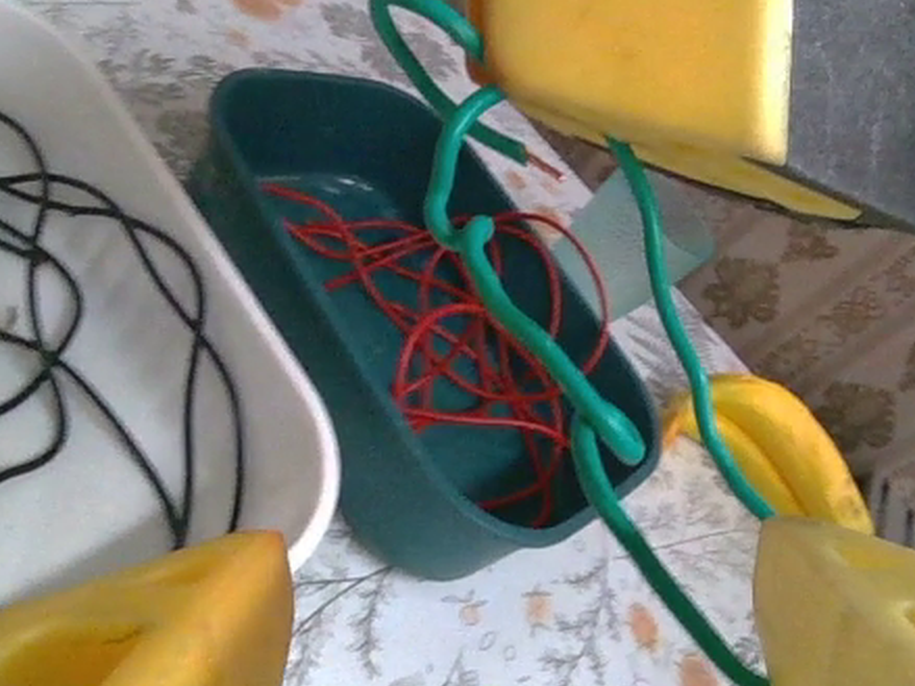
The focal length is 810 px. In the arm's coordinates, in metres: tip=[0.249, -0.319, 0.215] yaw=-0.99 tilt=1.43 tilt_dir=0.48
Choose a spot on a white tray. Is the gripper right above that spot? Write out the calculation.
White tray: pixel (282, 415)
Where the gripper would land: below the image
Gap right in the image: about 0.005 m
Gap up in the image: about 0.131 m
Image right, in the arm's axes = (cos(yaw), sin(yaw)) = (cos(-0.99), sin(-0.99)) = (0.549, -0.836)
Image up, in the arm's axes = (-sin(yaw), cos(yaw)) = (0.836, 0.549)
Move = gap right * image right + gap up * image up = 0.005 * (0.549, -0.836) + 0.131 * (0.836, 0.549) = (0.112, 0.068) m
Target = tip + move = (0.249, -0.319) + (0.112, 0.068) = (0.361, -0.251) m
Length of the move = sqrt(0.112^2 + 0.068^2) = 0.131 m
Lined up (within 0.02 m)? 0.131 >= 0.02, so no
